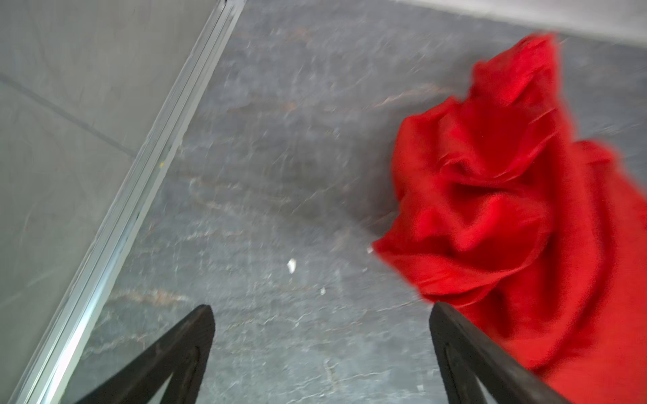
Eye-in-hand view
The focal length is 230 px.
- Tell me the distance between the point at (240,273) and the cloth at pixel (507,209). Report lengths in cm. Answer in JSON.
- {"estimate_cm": 20.4}
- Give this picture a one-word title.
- Cloth
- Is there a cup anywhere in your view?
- No, there's no cup.
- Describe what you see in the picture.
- A crumpled red cloth lies on a grey, marble-like surface beside a shiny metal strip, with two dark gripper fingers showing at the bottom edge.
